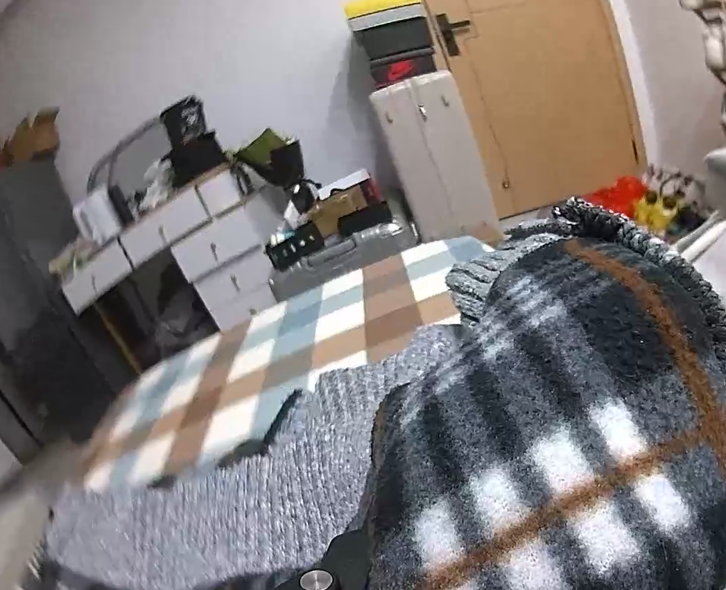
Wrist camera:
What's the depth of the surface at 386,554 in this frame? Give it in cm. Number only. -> 6.9
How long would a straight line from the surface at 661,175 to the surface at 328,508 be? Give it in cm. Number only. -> 178.3
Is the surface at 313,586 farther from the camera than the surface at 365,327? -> no
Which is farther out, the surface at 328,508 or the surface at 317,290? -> surface at 317,290
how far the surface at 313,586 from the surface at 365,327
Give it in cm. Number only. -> 43.7
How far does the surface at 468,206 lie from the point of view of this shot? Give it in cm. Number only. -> 140.7
